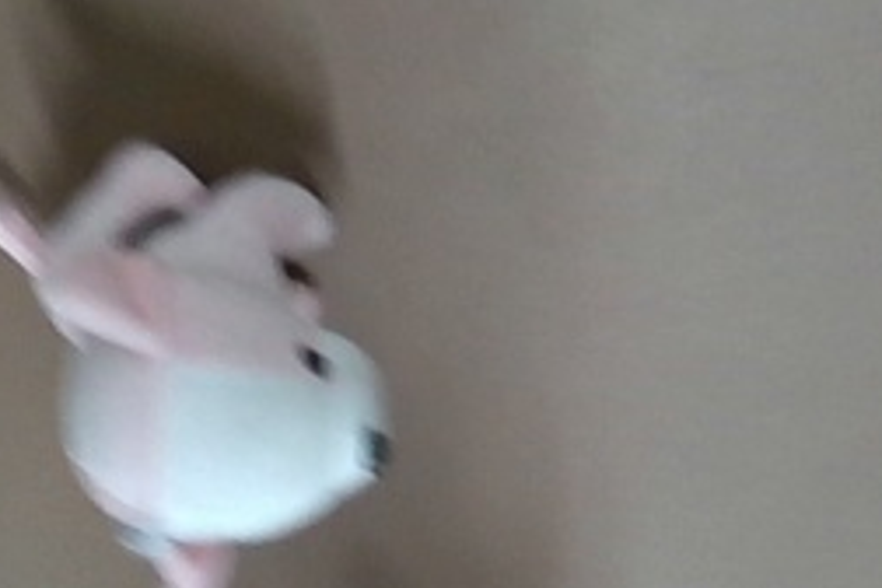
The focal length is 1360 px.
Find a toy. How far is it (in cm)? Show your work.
Location: (222, 418)
Edge pixels: (126, 147), (276, 536)
Apparent span = √((276 - 126)² + (536 - 147)²) = 417 px
Physical span ≈ 16.9 cm
Depth = focal length × physical span / apparent span = 1360 × 16.9 / 417 = 55.1 cm
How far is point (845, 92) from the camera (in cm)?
50.3
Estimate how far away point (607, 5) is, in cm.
49.3
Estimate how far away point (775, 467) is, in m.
0.63
